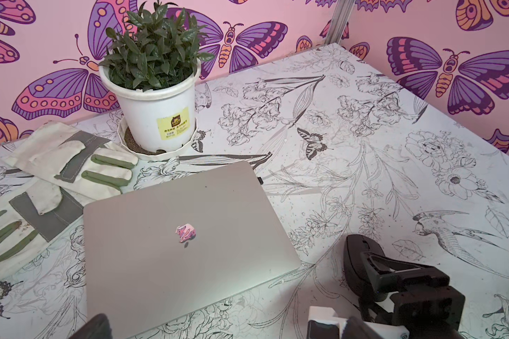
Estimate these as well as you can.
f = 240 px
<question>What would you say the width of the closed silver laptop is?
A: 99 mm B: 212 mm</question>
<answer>B</answer>
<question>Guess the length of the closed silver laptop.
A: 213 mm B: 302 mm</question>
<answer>B</answer>
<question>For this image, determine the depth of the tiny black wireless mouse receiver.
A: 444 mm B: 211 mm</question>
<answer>A</answer>
